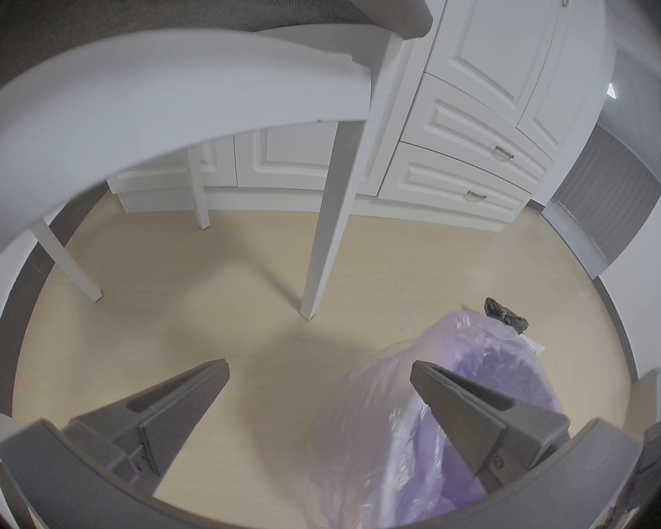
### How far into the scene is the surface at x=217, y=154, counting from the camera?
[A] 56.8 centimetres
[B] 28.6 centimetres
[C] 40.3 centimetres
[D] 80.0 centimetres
[C]

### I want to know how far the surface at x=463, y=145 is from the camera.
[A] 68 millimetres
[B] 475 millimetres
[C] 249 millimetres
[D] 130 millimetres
[B]

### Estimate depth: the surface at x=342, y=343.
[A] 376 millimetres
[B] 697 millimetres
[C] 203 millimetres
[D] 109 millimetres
[A]

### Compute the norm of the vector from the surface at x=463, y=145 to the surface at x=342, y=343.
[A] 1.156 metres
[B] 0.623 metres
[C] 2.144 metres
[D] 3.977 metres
[B]

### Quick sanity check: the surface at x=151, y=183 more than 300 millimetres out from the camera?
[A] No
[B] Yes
[B]

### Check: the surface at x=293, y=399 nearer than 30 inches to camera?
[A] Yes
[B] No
[A]

